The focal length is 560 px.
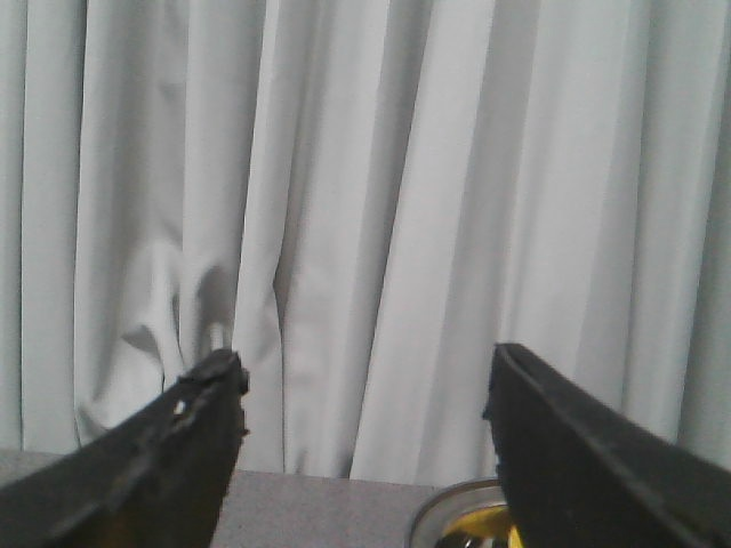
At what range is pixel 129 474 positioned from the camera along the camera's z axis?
67 mm

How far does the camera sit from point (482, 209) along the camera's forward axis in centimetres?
69.3

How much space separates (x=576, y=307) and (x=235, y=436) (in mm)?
635

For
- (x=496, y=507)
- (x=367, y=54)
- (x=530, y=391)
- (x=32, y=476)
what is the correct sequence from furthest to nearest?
1. (x=367, y=54)
2. (x=496, y=507)
3. (x=530, y=391)
4. (x=32, y=476)

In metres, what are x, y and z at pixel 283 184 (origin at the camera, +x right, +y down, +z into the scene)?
(-0.099, -0.080, 0.675)

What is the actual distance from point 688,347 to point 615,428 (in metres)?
0.730

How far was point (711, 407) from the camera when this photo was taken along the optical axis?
0.737 m

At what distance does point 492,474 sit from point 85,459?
0.735 metres

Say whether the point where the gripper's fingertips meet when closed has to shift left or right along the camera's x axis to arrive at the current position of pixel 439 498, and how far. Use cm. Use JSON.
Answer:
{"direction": "right", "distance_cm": 5.2}

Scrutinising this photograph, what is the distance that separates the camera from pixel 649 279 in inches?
27.95

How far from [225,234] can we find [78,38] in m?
0.278

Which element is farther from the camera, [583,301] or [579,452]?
[583,301]

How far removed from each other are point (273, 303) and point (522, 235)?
323mm

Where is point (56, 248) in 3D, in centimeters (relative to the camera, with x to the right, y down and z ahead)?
(-36.4, -0.3, 66.7)

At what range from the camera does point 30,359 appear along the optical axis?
0.683 metres

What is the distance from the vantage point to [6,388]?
27.23 inches

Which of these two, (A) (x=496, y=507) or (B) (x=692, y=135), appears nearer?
(A) (x=496, y=507)

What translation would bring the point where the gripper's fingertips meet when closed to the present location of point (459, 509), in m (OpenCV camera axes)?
(0.067, 0.151, 0.288)

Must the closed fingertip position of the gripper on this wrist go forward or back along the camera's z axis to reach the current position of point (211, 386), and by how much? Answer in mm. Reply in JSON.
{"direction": "back", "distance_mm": 24}

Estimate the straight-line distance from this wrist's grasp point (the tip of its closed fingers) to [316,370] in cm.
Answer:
61.1

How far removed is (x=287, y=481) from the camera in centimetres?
69.0

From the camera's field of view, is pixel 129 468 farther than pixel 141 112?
No

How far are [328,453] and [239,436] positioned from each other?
64.2 centimetres

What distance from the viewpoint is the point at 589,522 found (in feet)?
0.231

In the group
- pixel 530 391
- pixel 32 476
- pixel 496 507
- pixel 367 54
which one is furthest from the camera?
pixel 367 54

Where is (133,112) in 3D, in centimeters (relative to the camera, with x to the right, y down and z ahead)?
(-28.2, -16.8, 68.6)

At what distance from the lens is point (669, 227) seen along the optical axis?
699 millimetres
